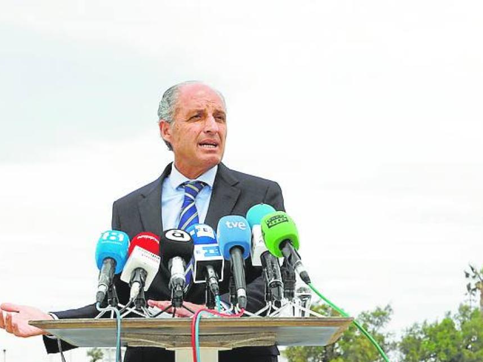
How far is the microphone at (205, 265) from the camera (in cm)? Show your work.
Opposite edges: (203, 223), (212, 296)
True size parallel to the image plane ≈ 20.6 cm
Size in the image = √((212 - 203)² + (296 - 223)²) = 74 px
Focal length ≈ 910 px
Distance = focal length × true size / size in the image = 910 × 20.6 / 74 = 253.3 cm
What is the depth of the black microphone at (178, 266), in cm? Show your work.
Opposite edges: (176, 228), (176, 307)
True size parallel to the image plane ≈ 21.9 cm
Size in the image = 307 - 228 = 79 px
Distance = focal length × true size / size in the image = 910 × 21.9 / 79 = 252.3 cm
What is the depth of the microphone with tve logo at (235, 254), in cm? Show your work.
Opposite edges: (238, 215), (238, 309)
True size parallel to the image plane ≈ 27.0 cm
Size in the image = 309 - 215 = 94 px
Distance = focal length × true size / size in the image = 910 × 27.0 / 94 = 261.4 cm
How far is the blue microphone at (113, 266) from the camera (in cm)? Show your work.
Opposite edges: (111, 229), (101, 305)
True size parallel to the image plane ≈ 22.3 cm
Size in the image = √((111 - 101)² + (305 - 229)²) = 77 px
Distance = focal length × true size / size in the image = 910 × 22.3 / 77 = 263.5 cm
